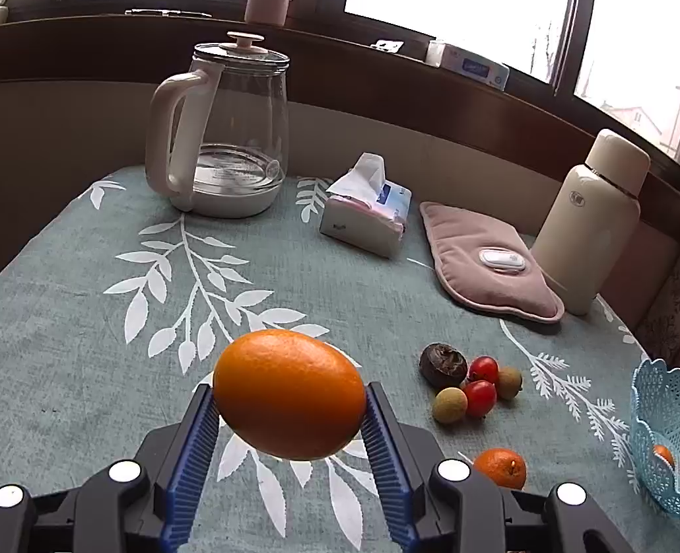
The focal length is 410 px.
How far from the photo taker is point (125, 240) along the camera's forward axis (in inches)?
13.76

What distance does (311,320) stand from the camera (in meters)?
0.344

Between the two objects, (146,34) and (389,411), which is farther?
(146,34)

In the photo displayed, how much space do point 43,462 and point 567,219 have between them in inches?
23.51

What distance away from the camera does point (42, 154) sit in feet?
1.846

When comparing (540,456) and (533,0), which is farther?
(533,0)

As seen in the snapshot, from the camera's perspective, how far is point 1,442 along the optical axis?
15.7 centimetres

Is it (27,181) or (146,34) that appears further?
(27,181)

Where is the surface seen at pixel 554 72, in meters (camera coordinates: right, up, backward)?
(0.484, 0.444, -0.723)

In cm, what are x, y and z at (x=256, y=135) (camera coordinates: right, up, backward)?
(-9.2, 16.2, -43.9)

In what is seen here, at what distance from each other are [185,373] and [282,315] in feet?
0.345

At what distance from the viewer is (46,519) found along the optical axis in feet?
0.186

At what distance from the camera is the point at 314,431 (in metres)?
0.103

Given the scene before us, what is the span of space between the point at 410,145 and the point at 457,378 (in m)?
0.460

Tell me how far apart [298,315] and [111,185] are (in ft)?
0.998

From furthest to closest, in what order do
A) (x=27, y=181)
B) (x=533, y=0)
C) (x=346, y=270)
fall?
(x=533, y=0), (x=27, y=181), (x=346, y=270)

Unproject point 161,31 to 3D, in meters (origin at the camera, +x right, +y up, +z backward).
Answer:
(-0.266, 0.391, -0.509)

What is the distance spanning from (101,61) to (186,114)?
0.310m

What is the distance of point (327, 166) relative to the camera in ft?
2.171

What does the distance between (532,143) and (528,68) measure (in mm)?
225

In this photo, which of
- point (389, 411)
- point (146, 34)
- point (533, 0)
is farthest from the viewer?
point (533, 0)

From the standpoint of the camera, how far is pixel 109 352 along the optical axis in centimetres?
24.4

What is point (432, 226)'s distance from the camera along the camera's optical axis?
1.795 feet
